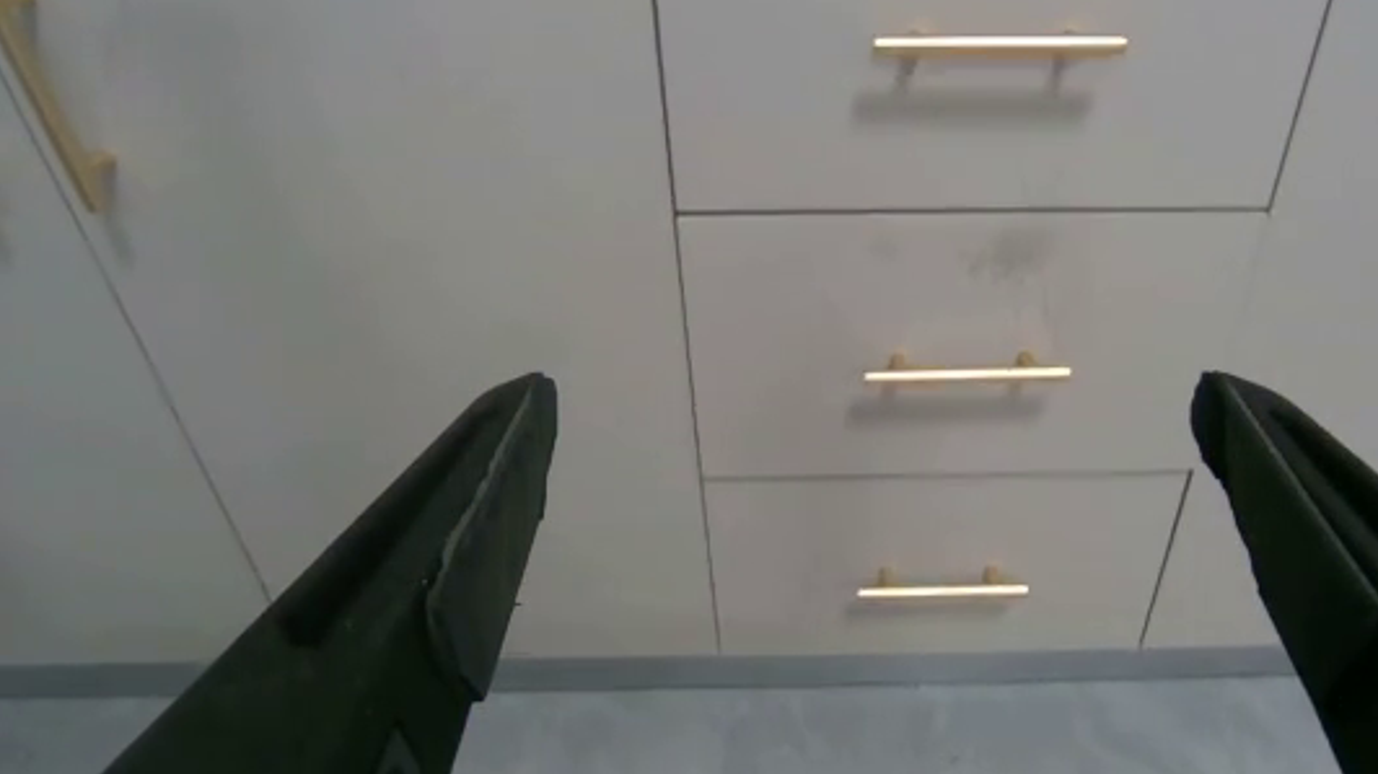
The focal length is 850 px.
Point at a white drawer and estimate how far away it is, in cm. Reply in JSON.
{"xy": [1146, 128], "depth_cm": 55.0}
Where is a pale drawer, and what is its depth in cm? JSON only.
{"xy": [1071, 534], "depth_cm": 75.8}
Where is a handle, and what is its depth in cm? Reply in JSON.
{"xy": [86, 161], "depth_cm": 54.6}
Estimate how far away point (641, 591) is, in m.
0.79
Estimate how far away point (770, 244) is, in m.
0.59
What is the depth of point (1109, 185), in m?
0.57
